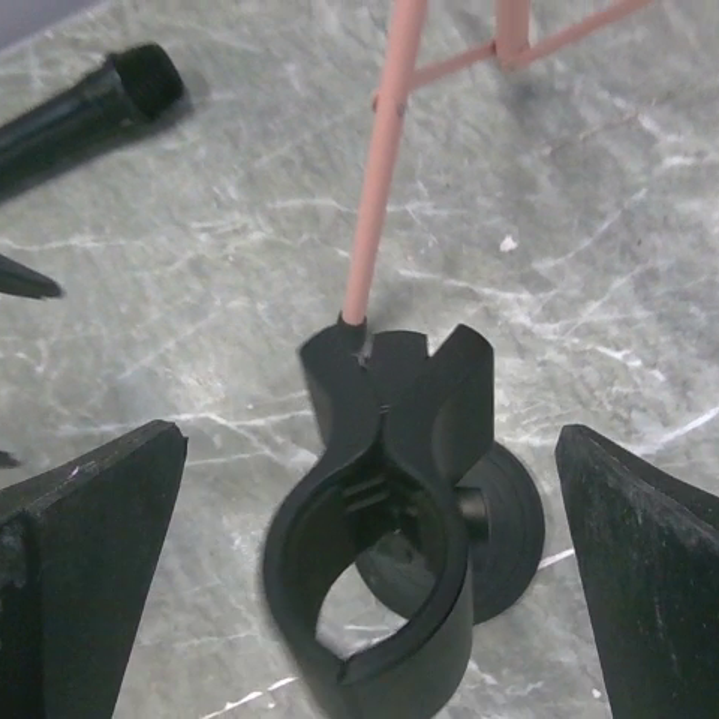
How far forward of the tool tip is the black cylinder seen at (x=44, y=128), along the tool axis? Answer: 12.6 in.
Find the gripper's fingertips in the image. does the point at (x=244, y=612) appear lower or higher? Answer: Lower.
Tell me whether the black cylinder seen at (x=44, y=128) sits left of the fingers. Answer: Yes.
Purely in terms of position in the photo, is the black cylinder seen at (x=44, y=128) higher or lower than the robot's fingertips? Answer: Higher.
